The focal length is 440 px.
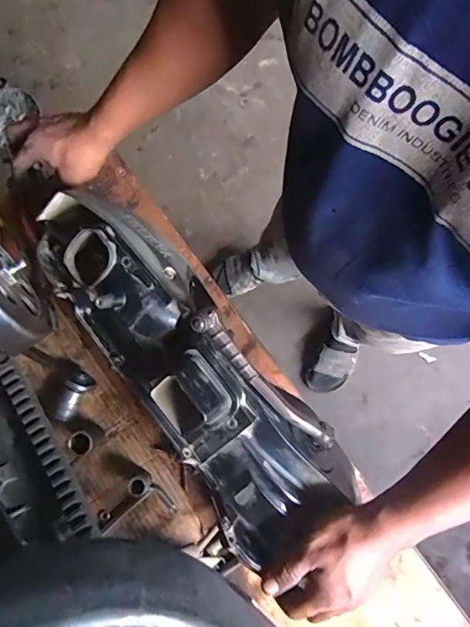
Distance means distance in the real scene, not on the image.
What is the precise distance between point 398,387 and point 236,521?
0.981 metres

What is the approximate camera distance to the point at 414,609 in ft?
1.732

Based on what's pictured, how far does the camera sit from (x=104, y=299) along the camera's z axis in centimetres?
41.8

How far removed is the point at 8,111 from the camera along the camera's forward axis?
1166 mm

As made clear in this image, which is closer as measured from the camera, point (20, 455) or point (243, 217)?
point (20, 455)

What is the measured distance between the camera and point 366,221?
0.999 feet

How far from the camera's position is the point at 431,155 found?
237 millimetres

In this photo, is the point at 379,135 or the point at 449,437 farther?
the point at 449,437

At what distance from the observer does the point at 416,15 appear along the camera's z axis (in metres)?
0.188

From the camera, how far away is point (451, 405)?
1234mm

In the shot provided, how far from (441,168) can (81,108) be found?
1.668 metres

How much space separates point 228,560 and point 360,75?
1.786 feet

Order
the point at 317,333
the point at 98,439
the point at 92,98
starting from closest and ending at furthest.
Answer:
the point at 98,439, the point at 317,333, the point at 92,98

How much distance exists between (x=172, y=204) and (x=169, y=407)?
3.418 ft

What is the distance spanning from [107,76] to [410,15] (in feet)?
5.506

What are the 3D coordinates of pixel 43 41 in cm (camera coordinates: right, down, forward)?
(-64.9, -92.3, 147.6)

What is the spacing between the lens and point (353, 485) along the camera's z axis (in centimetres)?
45.3

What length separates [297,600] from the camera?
0.393m

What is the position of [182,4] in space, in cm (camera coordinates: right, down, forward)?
(-4.9, -29.0, 40.8)

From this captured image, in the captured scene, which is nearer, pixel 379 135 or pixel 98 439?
pixel 379 135

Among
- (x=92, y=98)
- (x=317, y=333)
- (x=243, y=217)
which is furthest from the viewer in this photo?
(x=92, y=98)

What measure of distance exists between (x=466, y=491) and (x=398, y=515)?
0.059m

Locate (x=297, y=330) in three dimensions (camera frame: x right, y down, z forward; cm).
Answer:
(18.8, 5.2, 130.1)
